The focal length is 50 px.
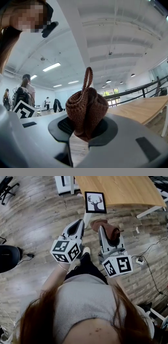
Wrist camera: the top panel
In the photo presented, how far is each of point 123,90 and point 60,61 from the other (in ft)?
30.523

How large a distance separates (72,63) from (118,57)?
3.824 meters

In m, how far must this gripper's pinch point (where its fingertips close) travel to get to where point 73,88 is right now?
7.086

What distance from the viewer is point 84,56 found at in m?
1.331

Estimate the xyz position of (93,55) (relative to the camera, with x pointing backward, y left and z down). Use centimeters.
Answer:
(-341.1, -67.5, -209.2)

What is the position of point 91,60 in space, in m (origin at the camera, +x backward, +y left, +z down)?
(-3.792, -0.598, -1.894)

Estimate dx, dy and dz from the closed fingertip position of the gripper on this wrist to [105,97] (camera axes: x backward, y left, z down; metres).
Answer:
(-0.994, -0.524, 0.265)

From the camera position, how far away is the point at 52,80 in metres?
5.901

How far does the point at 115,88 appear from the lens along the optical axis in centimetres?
728.7

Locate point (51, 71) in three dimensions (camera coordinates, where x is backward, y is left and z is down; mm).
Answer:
(-4261, 3164, -1178)

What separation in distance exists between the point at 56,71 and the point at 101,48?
4230mm

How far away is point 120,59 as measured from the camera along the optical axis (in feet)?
12.259

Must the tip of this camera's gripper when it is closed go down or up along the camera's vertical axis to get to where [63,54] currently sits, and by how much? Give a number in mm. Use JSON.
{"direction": "up", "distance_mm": 1994}

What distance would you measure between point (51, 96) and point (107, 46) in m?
8.733

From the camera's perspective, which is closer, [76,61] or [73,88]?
[76,61]

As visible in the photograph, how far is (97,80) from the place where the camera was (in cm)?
707.0

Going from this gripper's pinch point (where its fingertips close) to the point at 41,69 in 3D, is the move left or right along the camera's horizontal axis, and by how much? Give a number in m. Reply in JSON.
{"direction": "left", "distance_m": 3.775}

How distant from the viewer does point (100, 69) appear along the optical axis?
4921 mm

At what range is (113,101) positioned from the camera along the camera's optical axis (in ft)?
25.035

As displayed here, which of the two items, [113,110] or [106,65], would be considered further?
[106,65]

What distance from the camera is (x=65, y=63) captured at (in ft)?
12.063

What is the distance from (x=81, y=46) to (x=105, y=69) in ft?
15.195

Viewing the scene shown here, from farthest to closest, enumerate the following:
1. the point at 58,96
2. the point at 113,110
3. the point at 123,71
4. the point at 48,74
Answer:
the point at 58,96
the point at 123,71
the point at 48,74
the point at 113,110

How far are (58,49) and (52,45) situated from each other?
46.0 centimetres

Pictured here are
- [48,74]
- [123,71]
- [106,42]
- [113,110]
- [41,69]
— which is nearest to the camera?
[113,110]

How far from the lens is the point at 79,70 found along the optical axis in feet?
16.365

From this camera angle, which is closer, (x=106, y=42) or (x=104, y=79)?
(x=106, y=42)
